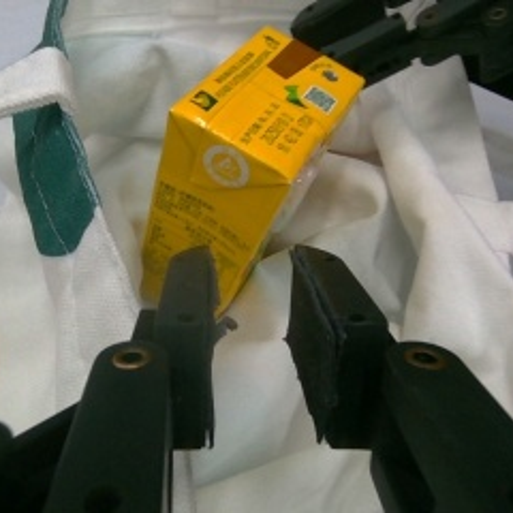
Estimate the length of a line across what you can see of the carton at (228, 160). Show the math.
Real size ≈ 11.5 cm
Edge pixels: (146, 298), (299, 43)
Size in the image = √((299 − 146)² + (298 − 43)²) = 297 px
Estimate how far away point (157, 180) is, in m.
0.15
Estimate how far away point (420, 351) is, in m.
0.07
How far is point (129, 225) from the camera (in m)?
0.18
